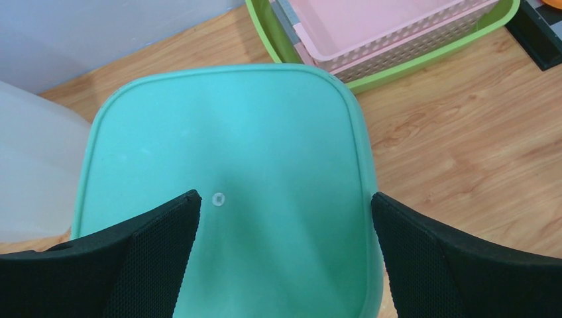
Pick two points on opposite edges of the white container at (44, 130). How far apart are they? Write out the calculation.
True size ≈ 19.4 cm
Opposite edges: (45, 99), (45, 236)
Size in pixels = 236 - 99 = 137 px
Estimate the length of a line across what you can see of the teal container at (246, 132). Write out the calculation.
True size ≈ 16.9 cm
Opposite edges: (78, 191), (375, 191)
Size in pixels = 375 - 78 = 297 px
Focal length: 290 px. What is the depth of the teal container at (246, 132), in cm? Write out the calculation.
Depth = focal length * true size / size in pixels = 290 * 16.9 / 297 = 16.5 cm
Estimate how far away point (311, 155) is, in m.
0.16
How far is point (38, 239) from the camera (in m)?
0.43
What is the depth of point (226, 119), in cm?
16.9
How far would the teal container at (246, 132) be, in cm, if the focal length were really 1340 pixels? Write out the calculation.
Depth = focal length * true size / size in pixels = 1340 * 16.9 / 297 = 76.2 cm
